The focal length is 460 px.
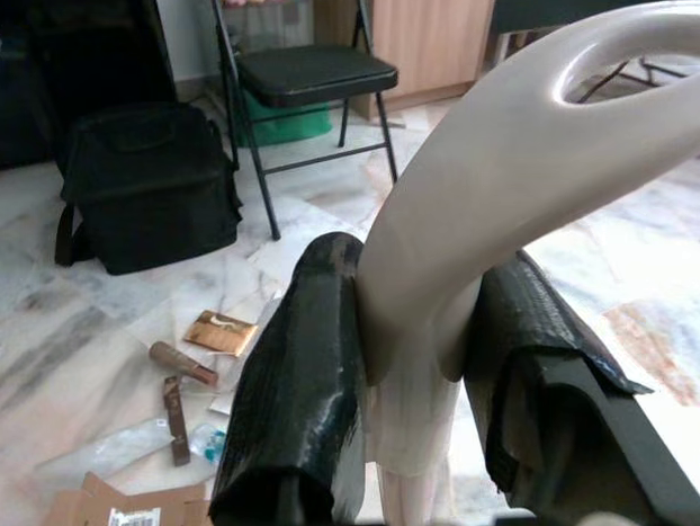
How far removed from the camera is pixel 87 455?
0.814 metres

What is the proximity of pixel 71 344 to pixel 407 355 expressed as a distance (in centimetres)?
111.0

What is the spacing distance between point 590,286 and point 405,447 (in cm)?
120.6

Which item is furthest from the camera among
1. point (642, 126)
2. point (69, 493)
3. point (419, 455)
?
point (69, 493)

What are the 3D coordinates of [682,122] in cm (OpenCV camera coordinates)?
(5.0, -2.1, 6.7)

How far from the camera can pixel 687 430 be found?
87.0 cm

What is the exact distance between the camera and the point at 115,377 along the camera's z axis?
3.038ft

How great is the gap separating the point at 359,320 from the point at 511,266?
0.99 inches

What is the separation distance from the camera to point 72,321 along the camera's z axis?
1.028m

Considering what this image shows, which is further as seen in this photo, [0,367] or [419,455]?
[0,367]

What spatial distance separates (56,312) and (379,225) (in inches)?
47.13

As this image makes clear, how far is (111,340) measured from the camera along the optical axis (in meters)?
0.992

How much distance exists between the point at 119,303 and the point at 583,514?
1154mm

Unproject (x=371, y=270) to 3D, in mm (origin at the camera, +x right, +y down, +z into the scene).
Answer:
(3, 1, 68)

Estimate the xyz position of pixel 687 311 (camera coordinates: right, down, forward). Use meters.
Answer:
(0.823, 0.118, 1.095)

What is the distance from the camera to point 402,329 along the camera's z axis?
0.067 metres

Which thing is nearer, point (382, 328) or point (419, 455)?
point (382, 328)

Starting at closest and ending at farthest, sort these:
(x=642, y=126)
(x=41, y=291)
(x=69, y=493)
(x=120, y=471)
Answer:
(x=642, y=126), (x=69, y=493), (x=120, y=471), (x=41, y=291)

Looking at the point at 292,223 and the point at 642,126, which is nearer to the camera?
the point at 642,126

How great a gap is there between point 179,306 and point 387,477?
1.038m

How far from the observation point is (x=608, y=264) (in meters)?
1.211

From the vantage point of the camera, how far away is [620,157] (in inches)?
2.71

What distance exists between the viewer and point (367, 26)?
49.51 inches
